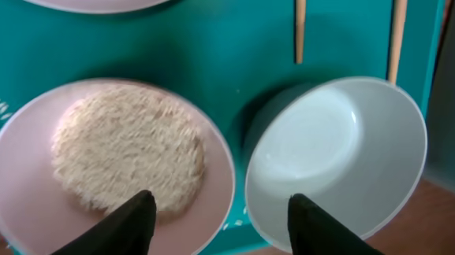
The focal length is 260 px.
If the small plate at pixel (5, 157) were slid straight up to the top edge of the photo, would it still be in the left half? Yes
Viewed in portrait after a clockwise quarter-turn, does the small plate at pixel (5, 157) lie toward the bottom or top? Top
